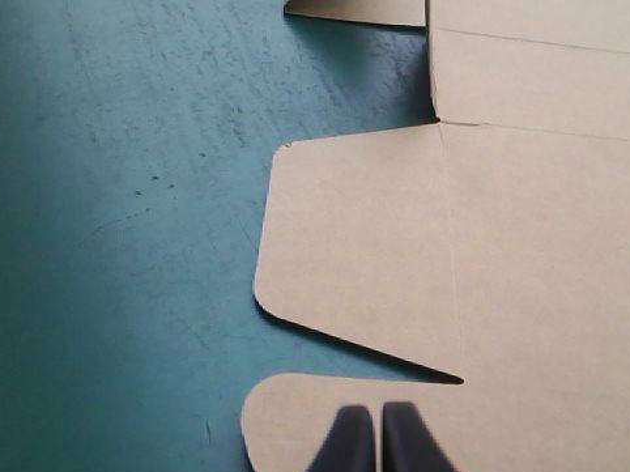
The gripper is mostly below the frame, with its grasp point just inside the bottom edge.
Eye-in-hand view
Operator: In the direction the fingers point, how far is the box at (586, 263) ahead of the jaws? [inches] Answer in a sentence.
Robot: Projected onto the approach axis, the distance from the fingertips to the box at (586, 263) comes to 8.9 in.
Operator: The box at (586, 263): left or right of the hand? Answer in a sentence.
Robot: The box at (586, 263) lies to the gripper's right.
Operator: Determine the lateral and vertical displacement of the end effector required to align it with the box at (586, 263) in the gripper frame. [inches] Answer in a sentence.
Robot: The alignment correction needed for the box at (586, 263) in the gripper's frame is 4.5 in right and 1.6 in down.
